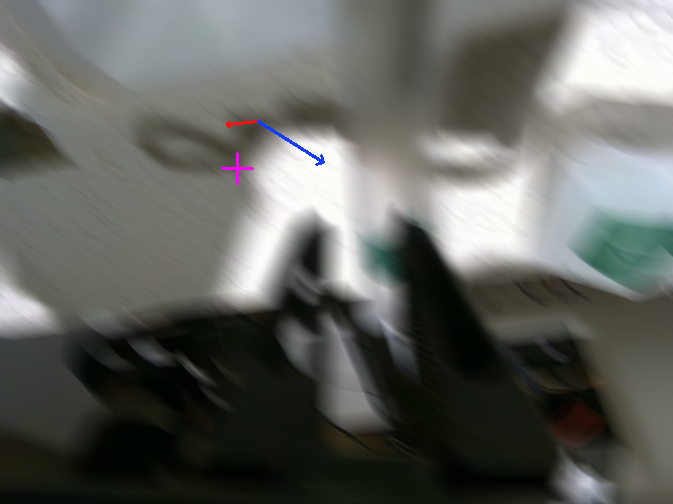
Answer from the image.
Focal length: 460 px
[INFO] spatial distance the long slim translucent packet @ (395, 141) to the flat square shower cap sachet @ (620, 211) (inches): 3.0
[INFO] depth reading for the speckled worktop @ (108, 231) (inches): 8.5
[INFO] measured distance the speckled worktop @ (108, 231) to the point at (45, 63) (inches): 3.1
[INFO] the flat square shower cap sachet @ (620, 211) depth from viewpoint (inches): 5.9
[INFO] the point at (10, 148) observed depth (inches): 6.1
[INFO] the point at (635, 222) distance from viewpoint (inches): 5.9
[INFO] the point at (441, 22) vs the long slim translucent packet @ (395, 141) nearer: point at (441, 22)
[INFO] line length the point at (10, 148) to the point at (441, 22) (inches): 5.7
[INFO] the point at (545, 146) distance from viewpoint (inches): 6.7
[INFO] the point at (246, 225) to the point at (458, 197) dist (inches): 3.7
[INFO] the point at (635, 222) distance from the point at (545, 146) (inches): 1.6
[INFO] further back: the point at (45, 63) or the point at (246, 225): point at (246, 225)
